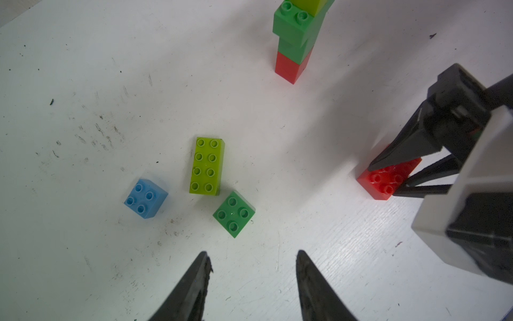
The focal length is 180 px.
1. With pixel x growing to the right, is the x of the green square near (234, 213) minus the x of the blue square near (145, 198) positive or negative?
Positive
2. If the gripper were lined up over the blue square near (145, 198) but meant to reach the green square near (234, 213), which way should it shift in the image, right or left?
Right
